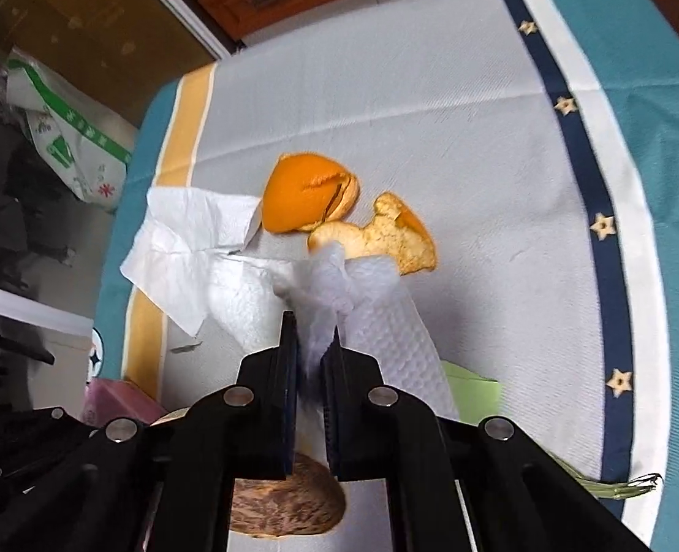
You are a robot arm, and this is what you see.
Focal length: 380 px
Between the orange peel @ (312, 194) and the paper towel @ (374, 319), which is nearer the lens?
the paper towel
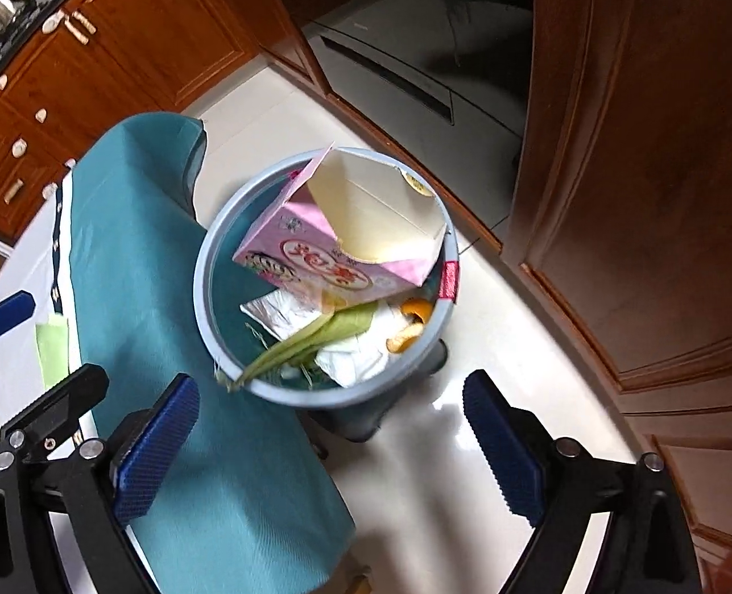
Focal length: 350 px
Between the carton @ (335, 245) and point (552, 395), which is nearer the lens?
the carton @ (335, 245)
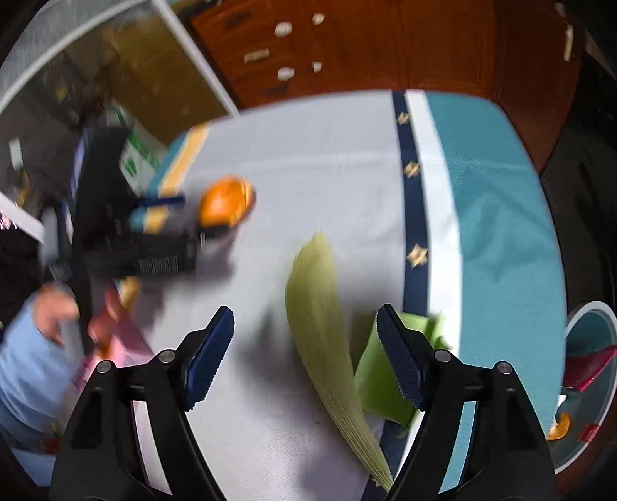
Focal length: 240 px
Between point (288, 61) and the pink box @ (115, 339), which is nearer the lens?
the pink box @ (115, 339)
